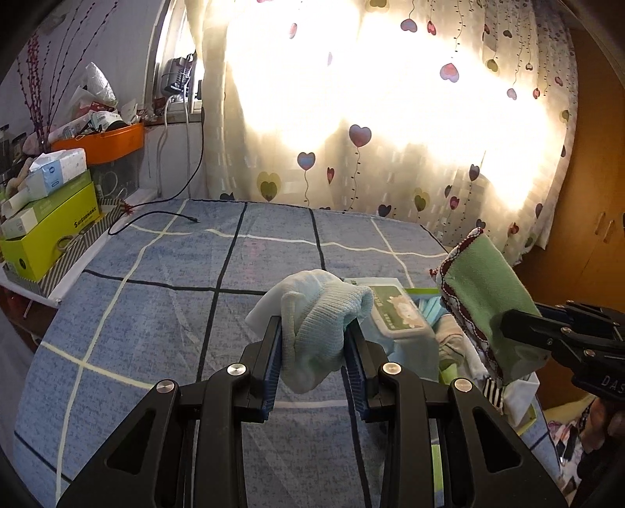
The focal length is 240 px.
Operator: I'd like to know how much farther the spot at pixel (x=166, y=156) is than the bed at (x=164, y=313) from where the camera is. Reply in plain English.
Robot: Around 0.297 m, I think.
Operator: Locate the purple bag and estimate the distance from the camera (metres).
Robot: I don't see any purple bag in this image.
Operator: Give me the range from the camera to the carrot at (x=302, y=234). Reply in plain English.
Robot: The camera can't see the carrot from here.
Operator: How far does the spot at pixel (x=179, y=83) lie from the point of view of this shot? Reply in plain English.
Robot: Depth: 0.467 m.
